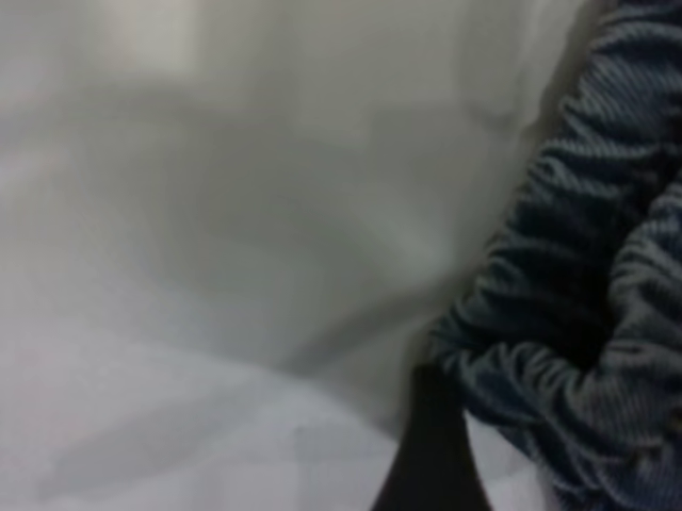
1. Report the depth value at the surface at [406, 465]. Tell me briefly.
3.6 inches, roughly.
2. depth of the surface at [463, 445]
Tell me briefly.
Roughly 3.8 inches from the viewpoint.
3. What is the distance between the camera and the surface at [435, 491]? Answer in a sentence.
Its depth is about 3.4 inches.
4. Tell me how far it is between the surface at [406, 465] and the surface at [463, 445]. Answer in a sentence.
It's about 0.4 inches.
